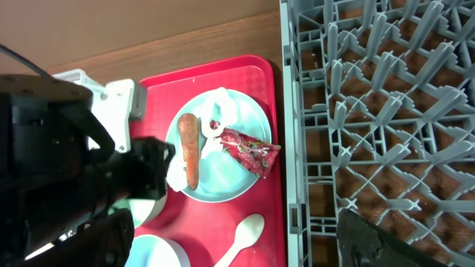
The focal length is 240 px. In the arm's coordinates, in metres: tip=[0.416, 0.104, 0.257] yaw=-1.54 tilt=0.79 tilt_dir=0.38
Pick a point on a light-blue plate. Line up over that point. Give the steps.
Light-blue plate: pixel (226, 180)
Where the gripper would land: (287, 214)
Offset right in the picture ≈ -0.104 m
Offset up in the picture ≈ 0.046 m
Picture right, in the arm's axes = (cos(yaw), sin(yaw)) = (cos(-1.54), sin(-1.54)) = (0.031, -1.000)
Picture up, in the arm's axes = (-sin(yaw), cos(yaw)) = (1.000, 0.031)
Move = offset right * picture right + offset up * picture up = -0.104 * (0.031, -1.000) + 0.046 * (1.000, 0.031) = (0.043, 0.105) m
Target = tip + move = (0.416, 0.104) + (0.043, 0.105) = (0.459, 0.209) m
Distance to move = sqrt(0.043^2 + 0.105^2) = 0.113 m
Lined up already (within 0.02 m)? 0.113 >= 0.02, so no
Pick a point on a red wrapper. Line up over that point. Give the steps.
Red wrapper: pixel (254, 153)
Where the gripper would land: (287, 214)
Offset right in the picture ≈ -0.050 m
Offset up in the picture ≈ 0.080 m
Picture right, in the arm's axes = (cos(yaw), sin(yaw)) = (cos(-1.54), sin(-1.54)) = (0.031, -1.000)
Picture up, in the arm's axes = (-sin(yaw), cos(yaw)) = (1.000, 0.031)
Move = offset right * picture right + offset up * picture up = -0.050 * (0.031, -1.000) + 0.080 * (1.000, 0.031) = (0.078, 0.052) m
Target = tip + move = (0.416, 0.104) + (0.078, 0.052) = (0.494, 0.156) m
Distance to move = sqrt(0.078^2 + 0.052^2) = 0.094 m
Lined up already (within 0.02 m)? 0.094 >= 0.02, so no
